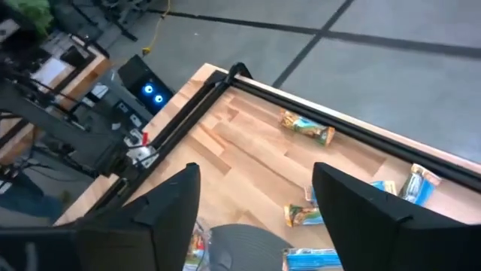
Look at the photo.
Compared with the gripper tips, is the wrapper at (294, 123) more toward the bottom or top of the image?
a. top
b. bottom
a
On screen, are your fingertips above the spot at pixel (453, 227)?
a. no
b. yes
b
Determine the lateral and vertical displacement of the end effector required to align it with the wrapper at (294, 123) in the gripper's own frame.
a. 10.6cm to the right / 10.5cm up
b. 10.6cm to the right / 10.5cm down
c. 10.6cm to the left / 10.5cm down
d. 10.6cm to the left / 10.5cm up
b
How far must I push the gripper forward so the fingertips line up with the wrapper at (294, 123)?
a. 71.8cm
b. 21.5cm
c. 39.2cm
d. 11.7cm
c
